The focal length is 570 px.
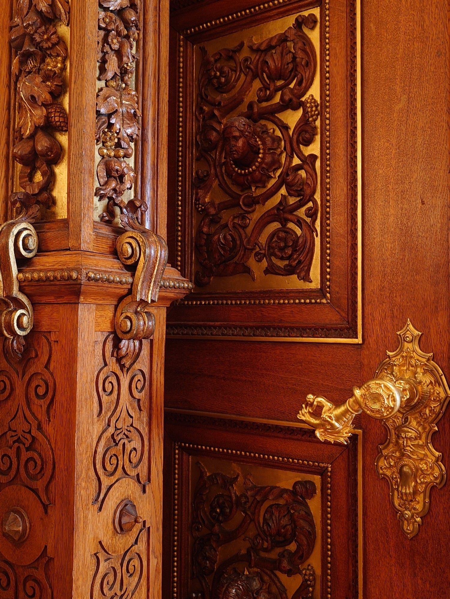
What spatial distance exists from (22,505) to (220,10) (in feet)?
2.91

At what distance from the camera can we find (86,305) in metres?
0.70

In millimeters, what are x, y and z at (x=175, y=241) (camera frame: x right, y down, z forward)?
(-96, -111, 1102)

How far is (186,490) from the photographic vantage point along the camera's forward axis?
1.07 meters

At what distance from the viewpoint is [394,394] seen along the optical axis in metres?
0.72

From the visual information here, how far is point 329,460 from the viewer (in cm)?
90

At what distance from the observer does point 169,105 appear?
1104 millimetres

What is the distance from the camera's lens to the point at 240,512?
1.00 meters

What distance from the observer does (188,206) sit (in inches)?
43.0

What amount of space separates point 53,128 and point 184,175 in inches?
14.7

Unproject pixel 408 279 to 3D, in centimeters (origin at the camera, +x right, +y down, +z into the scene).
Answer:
(27, -3, 83)

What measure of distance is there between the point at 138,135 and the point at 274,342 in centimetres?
40

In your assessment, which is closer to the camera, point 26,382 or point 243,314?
point 26,382

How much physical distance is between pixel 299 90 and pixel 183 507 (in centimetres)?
77

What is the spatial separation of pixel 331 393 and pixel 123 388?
1.10 ft

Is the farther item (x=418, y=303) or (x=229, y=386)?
(x=229, y=386)

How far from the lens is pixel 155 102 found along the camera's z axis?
2.73 ft

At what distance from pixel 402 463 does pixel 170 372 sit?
0.47 m

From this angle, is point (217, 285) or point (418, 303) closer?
point (418, 303)

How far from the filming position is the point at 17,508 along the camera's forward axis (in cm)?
73

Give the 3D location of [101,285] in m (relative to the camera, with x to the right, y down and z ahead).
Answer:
(-0.15, -0.02, 0.70)
